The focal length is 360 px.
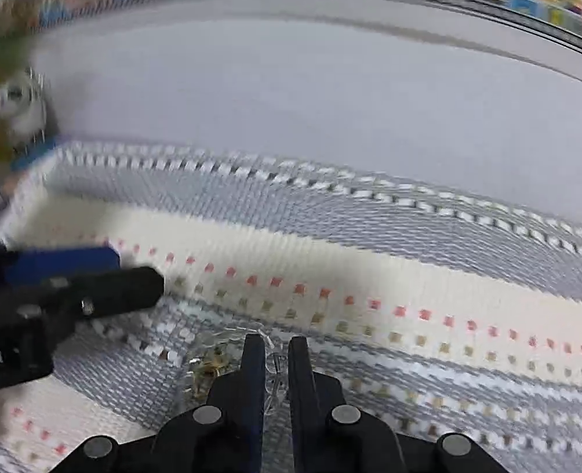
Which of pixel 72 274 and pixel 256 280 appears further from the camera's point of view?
pixel 256 280

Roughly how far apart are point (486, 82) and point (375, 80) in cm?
6.9

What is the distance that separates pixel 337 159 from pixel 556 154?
15.5 centimetres

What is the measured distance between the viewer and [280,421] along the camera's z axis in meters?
0.128

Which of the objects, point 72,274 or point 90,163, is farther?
point 90,163

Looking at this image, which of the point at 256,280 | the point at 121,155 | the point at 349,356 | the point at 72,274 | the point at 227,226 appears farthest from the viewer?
the point at 121,155

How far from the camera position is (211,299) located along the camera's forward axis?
0.575 feet

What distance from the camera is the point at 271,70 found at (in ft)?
0.727

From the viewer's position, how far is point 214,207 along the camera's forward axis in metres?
0.215

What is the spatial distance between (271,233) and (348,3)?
0.474 ft

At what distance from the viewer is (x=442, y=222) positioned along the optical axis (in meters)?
0.194

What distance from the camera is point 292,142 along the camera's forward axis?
0.253 meters

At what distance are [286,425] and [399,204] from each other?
13.7cm

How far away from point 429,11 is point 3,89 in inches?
16.04

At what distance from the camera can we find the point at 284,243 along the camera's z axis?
0.195m

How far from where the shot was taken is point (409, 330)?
15.8cm

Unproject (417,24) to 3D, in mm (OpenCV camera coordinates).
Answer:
(73, -121, 168)

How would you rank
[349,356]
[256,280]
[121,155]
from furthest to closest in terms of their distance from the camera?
[121,155]
[256,280]
[349,356]

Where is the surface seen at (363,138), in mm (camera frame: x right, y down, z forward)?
(49, -66, 231)

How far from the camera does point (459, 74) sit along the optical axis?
0.178m

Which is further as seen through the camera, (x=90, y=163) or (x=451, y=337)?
(x=90, y=163)

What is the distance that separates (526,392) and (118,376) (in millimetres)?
195

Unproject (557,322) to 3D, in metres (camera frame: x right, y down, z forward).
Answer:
(0.147, 0.044, 0.151)
